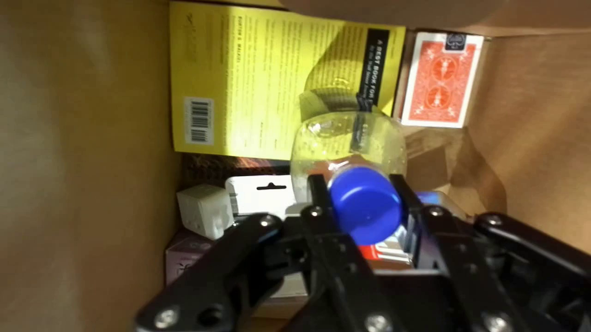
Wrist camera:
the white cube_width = 2.3in
